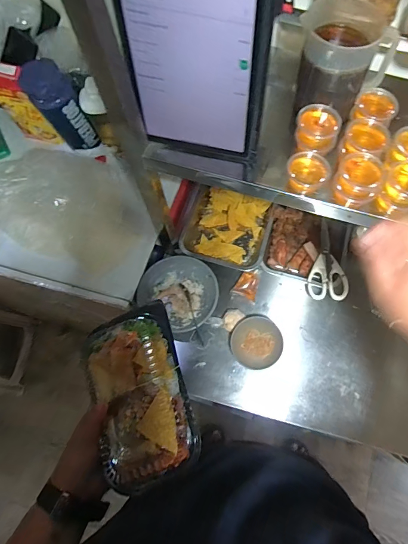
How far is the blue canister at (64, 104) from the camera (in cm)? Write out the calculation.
Edges: (27, 62), (99, 145)
Physical size ≈ 24.8 cm
Size in pixels = √((99 - 27)² + (145 - 62)²) = 110 px
Focal length ≈ 340 px
Depth = focal length · physical size / size in pixels = 340 · 24.8 / 110 = 76.7 cm
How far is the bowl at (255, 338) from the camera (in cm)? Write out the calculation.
Edges: (255, 314), (255, 370)
Physical size ≈ 12.8 cm
Size in pixels = 370 - 314 = 56 px
Depth = focal length · physical size / size in pixels = 340 · 12.8 / 56 = 77.7 cm
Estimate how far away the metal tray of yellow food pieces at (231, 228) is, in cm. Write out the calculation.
Edges: (186, 214), (265, 237)
Physical size ≈ 21.2 cm
Size in pixels = √((265 - 186)² + (237 - 214)²) = 82 px
Depth = focal length · physical size / size in pixels = 340 · 21.2 / 82 = 87.9 cm
